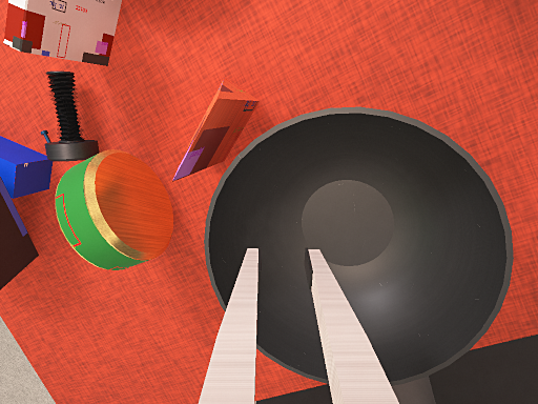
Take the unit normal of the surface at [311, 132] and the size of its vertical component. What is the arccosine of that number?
roughly 65 deg
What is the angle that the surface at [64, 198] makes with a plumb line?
roughly 60 deg
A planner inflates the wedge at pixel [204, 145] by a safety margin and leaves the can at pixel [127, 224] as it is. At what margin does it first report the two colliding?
roughly 4 cm
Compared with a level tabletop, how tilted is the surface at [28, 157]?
roughly 89 deg
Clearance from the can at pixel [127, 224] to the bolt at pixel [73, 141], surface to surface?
roughly 1 cm
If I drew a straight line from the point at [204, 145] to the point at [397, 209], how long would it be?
roughly 14 cm
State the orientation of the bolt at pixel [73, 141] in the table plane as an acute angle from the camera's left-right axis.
roughly 88 deg
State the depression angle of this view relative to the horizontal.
roughly 70 deg
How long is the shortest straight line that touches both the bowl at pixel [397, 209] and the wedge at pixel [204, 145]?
roughly 2 cm
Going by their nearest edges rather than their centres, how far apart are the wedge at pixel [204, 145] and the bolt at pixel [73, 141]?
roughly 8 cm
